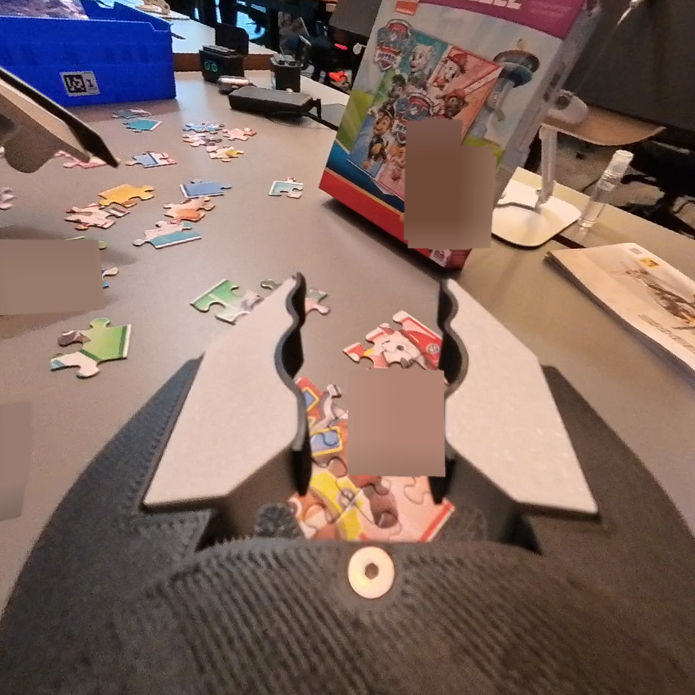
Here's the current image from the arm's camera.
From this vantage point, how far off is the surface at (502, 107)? ~26.1 centimeters
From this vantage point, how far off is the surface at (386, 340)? ~27.4 centimeters
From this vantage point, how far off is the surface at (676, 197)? ~156.0 centimeters
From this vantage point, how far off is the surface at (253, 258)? ~33.0 centimeters
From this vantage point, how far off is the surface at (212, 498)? ~6.7 centimeters
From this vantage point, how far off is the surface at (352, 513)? ~19.3 centimeters
